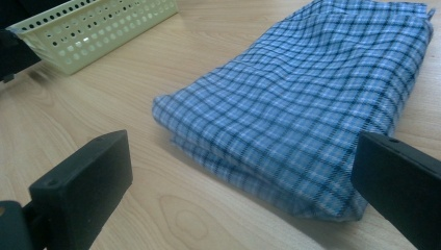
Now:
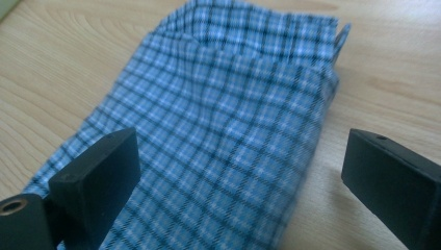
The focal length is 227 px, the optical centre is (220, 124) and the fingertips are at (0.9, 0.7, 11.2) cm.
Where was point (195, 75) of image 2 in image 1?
[324, 29]
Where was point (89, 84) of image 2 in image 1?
[213, 61]
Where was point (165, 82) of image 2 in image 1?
[294, 42]
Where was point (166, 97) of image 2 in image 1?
[296, 47]
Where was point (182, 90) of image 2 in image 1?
[308, 44]
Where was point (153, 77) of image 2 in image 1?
[284, 40]
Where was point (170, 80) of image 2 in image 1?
[297, 41]
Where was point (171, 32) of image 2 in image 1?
[297, 18]
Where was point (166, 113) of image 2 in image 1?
[298, 54]
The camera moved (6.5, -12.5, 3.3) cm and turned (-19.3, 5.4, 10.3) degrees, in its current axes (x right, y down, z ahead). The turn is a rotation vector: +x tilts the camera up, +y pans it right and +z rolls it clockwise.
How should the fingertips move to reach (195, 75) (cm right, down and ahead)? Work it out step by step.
Match in image 1: (324, 29)
Lens distortion: small
With the camera's turn undone = (324, 29) rotated by (19.3, -5.4, -10.3) degrees = (291, -94)
Parallax in y = -94 - 75 = -169 px
Pixels from centre = -94 - 124 = -218 px
Depth = (focal length × move down - pixels from centre × move ahead) / parallax = (227 × (-12.5) - (-218) × 3.3) / (-169) = (-2837.5 - (-719.4)) / (-169) = -2118.1 / (-169) = 12.5 cm
Right of the camera = (x - centre x) × depth / focal length = (195 - 220) × 12.5 / 227 = -1.4 cm
Down from the camera = (y - centre y) × depth / focal length = (75 - 124) × 12.5 / 227 = -2.7 cm
Offset = (right, down, depth) - fingertips = (-1.4, -2.7, 12.5) - (0.9, 0.7, 11.2) = (-2.3, -3.4, 1.3) cm
If I closed now, would that point be between the fingertips? no
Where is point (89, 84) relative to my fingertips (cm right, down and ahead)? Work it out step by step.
Match in image 1: (213, 61)
Lens distortion: small
With the camera's turn undone = (213, 61) rotated by (19.3, -5.4, -10.3) degrees = (167, -30)
Parallax in y = -30 - 84 = -114 px
Pixels from centre = -30 - 124 = -154 px
Depth = (focal length × move down - pixels from centre × move ahead) / parallax = (227 × (-12.5) - (-154) × 3.3) / (-114) = (-2837.5 - (-508.2)) / (-114) = -2329.3 / (-114) = 20.4 cm
Right of the camera = (x - centre x) × depth / focal length = (89 - 220) × 20.4 / 227 = -11.8 cm
Down from the camera = (y - centre y) × depth / focal length = (84 - 124) × 20.4 / 227 = -3.6 cm
Offset = (right, down, depth) - fingertips = (-11.8, -3.6, 20.4) - (0.9, 0.7, 11.2) = (-12.7, -4.3, 9.2) cm
If I closed now, would that point be between the fingertips? no
